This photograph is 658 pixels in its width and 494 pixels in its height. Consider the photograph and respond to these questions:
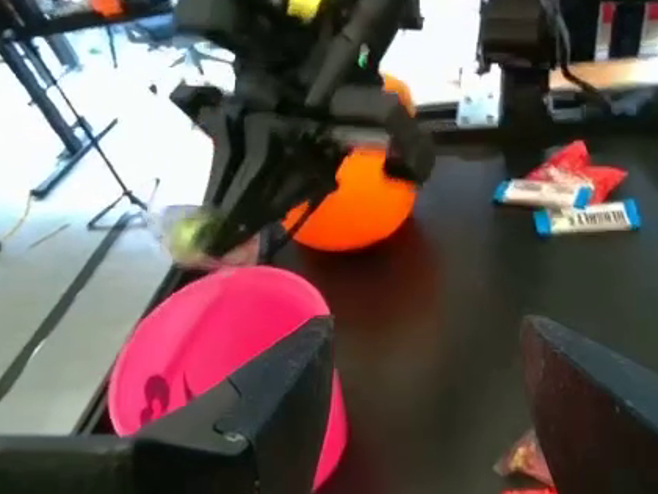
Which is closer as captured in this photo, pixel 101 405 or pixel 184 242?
pixel 184 242

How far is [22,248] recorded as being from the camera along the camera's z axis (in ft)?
7.76

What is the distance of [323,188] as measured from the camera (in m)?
0.29

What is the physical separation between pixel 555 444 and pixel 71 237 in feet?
8.35

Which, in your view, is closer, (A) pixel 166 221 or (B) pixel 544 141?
(A) pixel 166 221

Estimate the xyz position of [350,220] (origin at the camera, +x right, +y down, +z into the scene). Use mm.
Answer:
(21, -25, 480)

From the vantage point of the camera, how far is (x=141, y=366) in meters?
0.35

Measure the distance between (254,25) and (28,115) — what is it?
12.511ft

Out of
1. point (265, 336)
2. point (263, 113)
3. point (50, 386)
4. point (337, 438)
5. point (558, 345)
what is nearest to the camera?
point (558, 345)

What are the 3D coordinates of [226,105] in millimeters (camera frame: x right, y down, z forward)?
(-57, -79, 291)

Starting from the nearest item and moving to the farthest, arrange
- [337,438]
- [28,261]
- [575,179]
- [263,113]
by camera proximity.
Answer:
1. [263,113]
2. [337,438]
3. [575,179]
4. [28,261]

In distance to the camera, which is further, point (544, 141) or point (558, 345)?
point (544, 141)

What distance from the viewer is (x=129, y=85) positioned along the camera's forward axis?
11.528 feet

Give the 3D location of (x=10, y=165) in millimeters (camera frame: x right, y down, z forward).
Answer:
(-1816, -465, 3020)

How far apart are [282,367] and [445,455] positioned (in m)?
0.32

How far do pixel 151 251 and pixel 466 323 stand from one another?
1881 millimetres

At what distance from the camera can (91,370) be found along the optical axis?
170.6cm

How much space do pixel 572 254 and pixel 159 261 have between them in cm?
183.7

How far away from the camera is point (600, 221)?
1.526ft

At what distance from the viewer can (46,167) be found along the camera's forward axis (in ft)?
9.51

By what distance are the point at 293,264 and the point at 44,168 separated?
9.281 feet

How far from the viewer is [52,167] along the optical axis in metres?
2.87

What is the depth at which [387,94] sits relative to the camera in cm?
22.4
